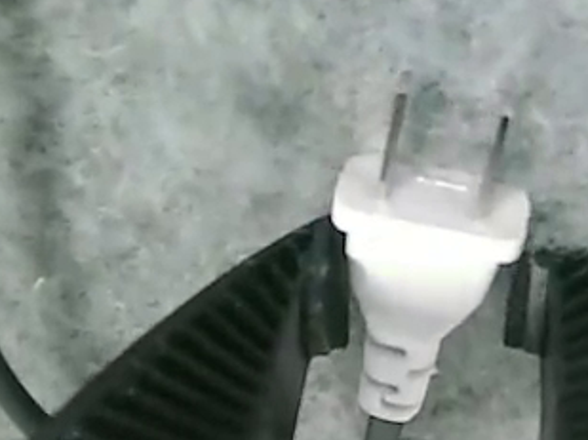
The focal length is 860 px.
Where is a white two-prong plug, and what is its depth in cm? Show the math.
Location: (432, 233)
Endpoints: (334, 200), (484, 297)
Apparent size = √((484 - 334)² + (297 - 200)²) = 179 px
Real size ≈ 2.3 cm
Distance from the camera = focal length · real size / apparent size = 860 · 2.3 / 179 = 11.1 cm
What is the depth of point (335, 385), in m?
0.133
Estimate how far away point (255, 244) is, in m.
0.122
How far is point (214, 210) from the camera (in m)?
0.119
